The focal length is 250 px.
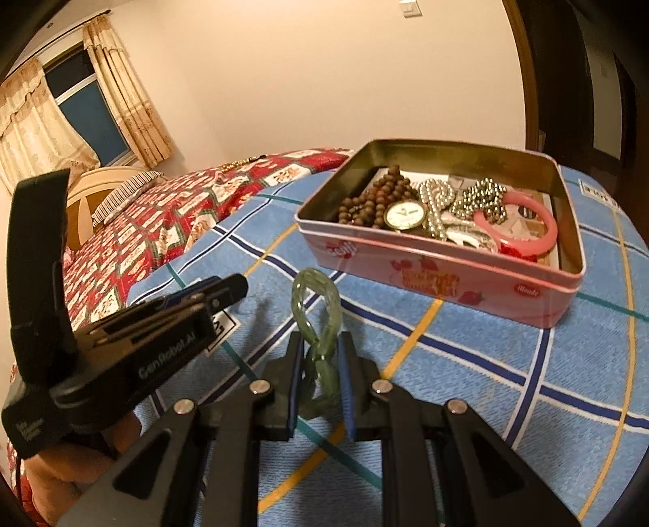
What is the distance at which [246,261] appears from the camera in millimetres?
237

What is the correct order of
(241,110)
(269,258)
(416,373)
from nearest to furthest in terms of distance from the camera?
(416,373), (269,258), (241,110)

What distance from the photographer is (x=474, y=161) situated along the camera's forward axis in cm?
18.4

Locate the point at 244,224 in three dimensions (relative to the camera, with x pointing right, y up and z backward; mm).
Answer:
(-84, 62, -278)

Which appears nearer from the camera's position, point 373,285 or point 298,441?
point 298,441

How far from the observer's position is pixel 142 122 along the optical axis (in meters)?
1.338

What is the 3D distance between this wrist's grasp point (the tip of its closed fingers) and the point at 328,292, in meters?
0.029

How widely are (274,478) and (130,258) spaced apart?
46.5cm

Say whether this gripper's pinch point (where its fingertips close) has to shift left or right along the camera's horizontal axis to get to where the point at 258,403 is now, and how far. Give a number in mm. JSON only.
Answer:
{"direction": "left", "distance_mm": 20}

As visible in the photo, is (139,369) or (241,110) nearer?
(139,369)

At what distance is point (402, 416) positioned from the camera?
6.2 cm

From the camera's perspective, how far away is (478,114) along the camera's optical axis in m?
0.749

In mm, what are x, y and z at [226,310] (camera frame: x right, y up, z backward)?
(-75, -28, -197)

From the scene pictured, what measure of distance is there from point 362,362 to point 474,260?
0.076 m

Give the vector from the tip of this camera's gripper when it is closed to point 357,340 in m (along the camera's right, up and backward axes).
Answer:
(0.023, -0.001, -0.013)

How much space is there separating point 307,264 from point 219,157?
2.301 meters

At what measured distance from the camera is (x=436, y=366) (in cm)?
11.4

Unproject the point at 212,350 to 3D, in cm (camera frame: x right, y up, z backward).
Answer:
(-7.8, -5.5, -17.0)

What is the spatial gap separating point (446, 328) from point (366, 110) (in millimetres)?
1307

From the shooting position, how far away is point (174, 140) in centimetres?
167.9

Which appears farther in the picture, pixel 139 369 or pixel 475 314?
pixel 475 314

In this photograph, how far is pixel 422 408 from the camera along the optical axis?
6.8cm

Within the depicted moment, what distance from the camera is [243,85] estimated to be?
1276 millimetres

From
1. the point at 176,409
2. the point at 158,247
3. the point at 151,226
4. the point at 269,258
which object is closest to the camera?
the point at 176,409

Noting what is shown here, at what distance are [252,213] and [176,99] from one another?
2.208 meters

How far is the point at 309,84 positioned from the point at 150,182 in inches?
48.41

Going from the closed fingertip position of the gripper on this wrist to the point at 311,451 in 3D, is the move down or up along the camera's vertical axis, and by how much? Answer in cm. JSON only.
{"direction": "down", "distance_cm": 5.2}
